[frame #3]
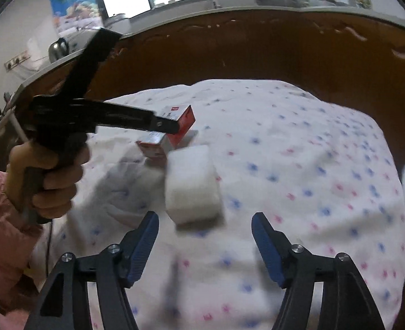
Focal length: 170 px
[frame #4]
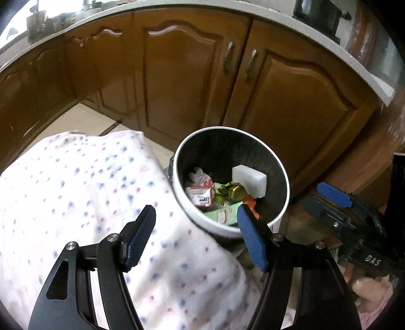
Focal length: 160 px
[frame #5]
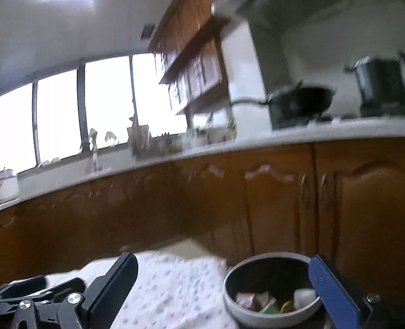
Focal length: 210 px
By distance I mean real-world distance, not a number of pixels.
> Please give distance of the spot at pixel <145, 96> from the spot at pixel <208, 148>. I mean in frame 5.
68.4in
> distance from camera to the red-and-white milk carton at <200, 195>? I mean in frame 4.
9.7in
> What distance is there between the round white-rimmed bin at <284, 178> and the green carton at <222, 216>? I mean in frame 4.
5.2in
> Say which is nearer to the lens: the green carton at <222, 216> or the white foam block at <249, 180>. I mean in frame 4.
The green carton
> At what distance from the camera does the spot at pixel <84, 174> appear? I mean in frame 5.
77.4in
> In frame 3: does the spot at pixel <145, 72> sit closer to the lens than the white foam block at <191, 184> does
No
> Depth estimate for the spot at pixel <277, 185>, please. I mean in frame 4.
10.4in
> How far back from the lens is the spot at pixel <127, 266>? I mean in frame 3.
2.6in
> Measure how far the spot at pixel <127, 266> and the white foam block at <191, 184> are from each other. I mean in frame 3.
3.9in
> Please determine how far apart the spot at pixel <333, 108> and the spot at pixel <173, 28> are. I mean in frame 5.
63.1in
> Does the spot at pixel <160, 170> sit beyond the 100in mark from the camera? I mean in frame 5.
No
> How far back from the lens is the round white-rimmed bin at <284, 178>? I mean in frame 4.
9.9in
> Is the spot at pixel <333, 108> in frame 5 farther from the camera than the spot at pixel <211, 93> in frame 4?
Yes
